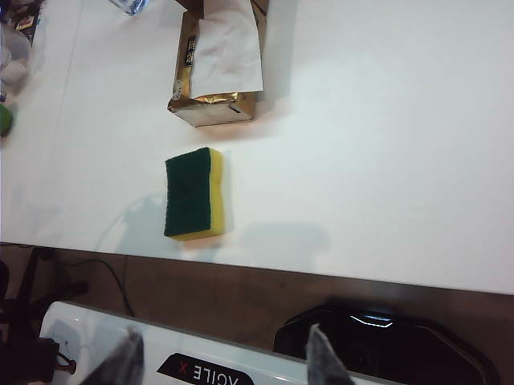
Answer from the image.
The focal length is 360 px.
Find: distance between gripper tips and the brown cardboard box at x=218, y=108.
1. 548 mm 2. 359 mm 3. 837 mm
2
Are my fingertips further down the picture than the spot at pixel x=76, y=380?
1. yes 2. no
2
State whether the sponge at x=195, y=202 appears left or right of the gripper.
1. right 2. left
2
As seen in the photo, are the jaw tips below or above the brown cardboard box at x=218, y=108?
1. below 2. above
1
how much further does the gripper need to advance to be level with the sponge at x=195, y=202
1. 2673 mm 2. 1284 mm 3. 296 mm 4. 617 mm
3
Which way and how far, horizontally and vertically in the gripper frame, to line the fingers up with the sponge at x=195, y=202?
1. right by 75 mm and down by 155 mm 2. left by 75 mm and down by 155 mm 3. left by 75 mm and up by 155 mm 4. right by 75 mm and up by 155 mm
2
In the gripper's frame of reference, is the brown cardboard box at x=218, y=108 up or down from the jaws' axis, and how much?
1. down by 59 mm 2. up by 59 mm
1
